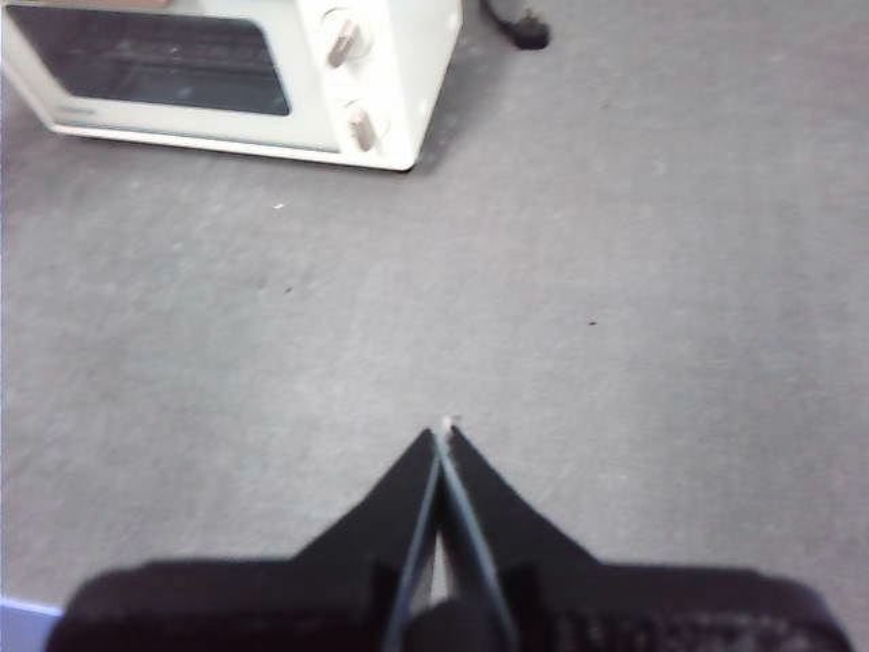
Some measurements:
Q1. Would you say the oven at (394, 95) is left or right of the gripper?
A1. Left.

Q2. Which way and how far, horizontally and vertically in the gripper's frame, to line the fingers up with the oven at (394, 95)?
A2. Move the gripper 3.7 centimetres left and 6.6 centimetres up.

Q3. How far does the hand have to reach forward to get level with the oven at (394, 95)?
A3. Roughly 37.9 centimetres ahead of the tips.

